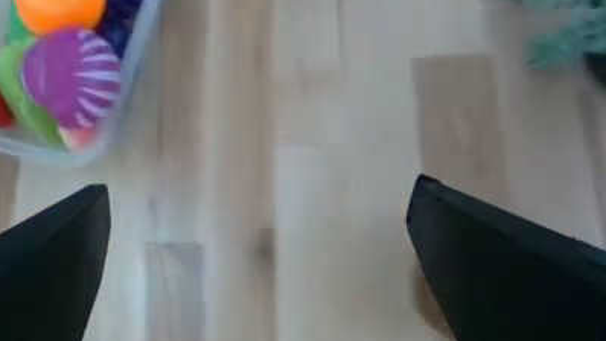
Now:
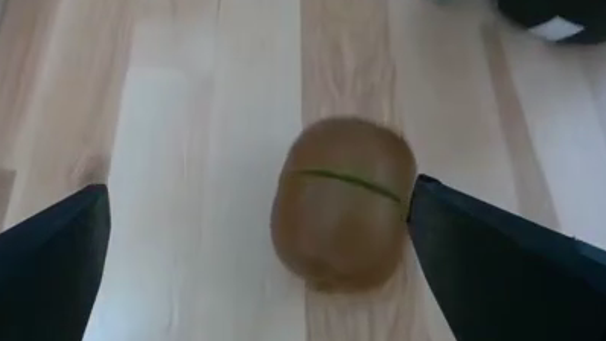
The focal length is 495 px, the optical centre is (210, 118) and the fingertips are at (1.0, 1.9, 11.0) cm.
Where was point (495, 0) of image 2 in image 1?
[593, 74]
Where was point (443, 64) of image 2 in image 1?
[543, 132]
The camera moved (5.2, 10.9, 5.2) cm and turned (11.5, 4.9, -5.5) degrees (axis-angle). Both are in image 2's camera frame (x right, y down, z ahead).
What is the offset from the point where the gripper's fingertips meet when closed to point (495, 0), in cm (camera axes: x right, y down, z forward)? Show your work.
Same point in image 1: (593, 74)
Lens distortion: small
Without the rotation = (593, 74) rotated by (-11.5, -4.9, 5.5) degrees = (530, 207)
Parallax in y = 207 - 0 = 207 px
Pixels from centre = 207 - 118 = 89 px
Depth = (focal length * move down - pixels from centre * move ahead) / parallax = (495 * 10.9 - 89 * 5.2) / 207 = (5395.5 - 462.8) / 207 = 4932.7 / 207 = 23.8 cm
Right of the camera = (x - centre x) * depth / focal length = (495 - 210) * 23.8 / 495 = 13.7 cm
Down from the camera = (y - centre y) * depth / focal length = (0 - 118) * 23.8 / 495 = -5.7 cm
Offset = (right, down, depth) - fingertips = (13.7, -5.7, 23.8) - (1.0, 1.9, 11.0) = (12.7, -7.6, 12.8) cm
Is that point where the fingertips would close? no
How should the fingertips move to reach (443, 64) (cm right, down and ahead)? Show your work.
Same point in image 1: (543, 132)
Lens distortion: small
Without the rotation = (543, 132) rotated by (-11.5, -4.9, 5.5) degrees = (487, 260)
Parallax in y = 260 - 64 = 196 px
Pixels from centre = 260 - 118 = 142 px
Depth = (focal length * move down - pixels from centre * move ahead) / parallax = (495 * 10.9 - 142 * 5.2) / 196 = (5395.5 - 738.4) / 196 = 4657.1 / 196 = 23.8 cm
Right of the camera = (x - centre x) * depth / focal length = (443 - 210) * 23.8 / 495 = 11.2 cm
Down from the camera = (y - centre y) * depth / focal length = (64 - 118) * 23.8 / 495 = -2.6 cm
Offset = (right, down, depth) - fingertips = (11.2, -2.6, 23.8) - (1.0, 1.9, 11.0) = (10.2, -4.5, 12.8) cm
Is that point where the fingertips would close? no
